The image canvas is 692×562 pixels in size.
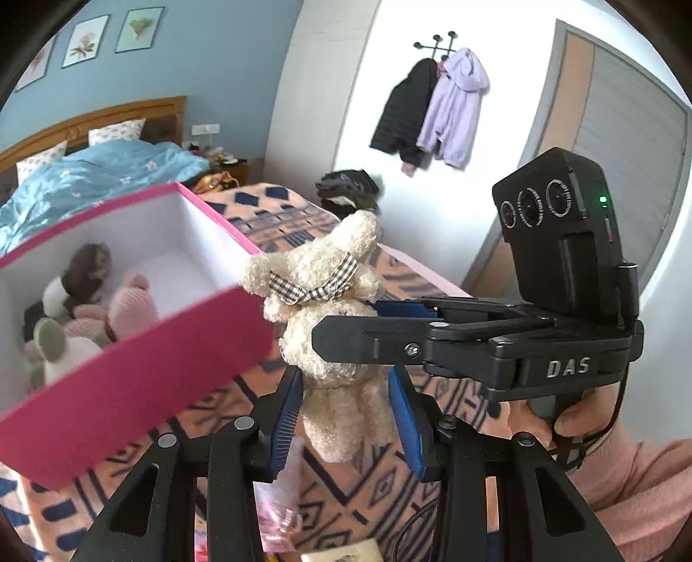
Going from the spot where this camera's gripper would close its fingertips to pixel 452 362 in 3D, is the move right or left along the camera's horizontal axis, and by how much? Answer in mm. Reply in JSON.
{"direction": "right", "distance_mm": 30}

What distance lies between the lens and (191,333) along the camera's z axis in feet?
0.523

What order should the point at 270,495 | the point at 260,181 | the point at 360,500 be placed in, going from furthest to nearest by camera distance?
1. the point at 260,181
2. the point at 360,500
3. the point at 270,495

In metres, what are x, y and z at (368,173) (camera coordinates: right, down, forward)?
(0.130, -0.853, 1.577)

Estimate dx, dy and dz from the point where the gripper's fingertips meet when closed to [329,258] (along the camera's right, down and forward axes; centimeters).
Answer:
(-0.8, -5.4, -2.0)

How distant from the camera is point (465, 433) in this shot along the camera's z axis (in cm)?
6.7

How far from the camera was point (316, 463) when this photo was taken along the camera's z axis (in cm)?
18.5

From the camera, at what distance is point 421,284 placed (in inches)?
16.56

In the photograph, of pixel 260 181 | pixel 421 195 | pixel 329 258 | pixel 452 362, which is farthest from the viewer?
pixel 260 181

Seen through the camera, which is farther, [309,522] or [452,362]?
[309,522]

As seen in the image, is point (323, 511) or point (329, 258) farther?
point (323, 511)

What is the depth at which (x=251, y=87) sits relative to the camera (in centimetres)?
153.1

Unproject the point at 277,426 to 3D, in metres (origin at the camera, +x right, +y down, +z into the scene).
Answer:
(-0.022, 0.037, 0.073)

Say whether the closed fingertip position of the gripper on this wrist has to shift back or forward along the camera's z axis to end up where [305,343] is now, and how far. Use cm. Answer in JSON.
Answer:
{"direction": "back", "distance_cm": 2.7}

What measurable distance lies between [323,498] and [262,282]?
0.168 metres

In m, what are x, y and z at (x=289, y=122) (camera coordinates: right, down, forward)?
(-0.487, -1.513, 1.787)

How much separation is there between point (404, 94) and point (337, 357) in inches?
64.36

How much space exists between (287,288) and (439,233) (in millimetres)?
1496

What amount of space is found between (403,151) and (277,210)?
3.678 ft

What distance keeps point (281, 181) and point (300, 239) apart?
1.991 meters

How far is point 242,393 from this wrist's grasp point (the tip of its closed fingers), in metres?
0.133

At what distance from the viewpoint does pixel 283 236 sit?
16.75 inches

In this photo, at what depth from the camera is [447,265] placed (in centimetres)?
148.6

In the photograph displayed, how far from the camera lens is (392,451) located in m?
0.207

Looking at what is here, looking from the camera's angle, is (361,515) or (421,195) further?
(421,195)

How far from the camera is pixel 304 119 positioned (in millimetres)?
1690

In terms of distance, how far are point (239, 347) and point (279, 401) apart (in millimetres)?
141
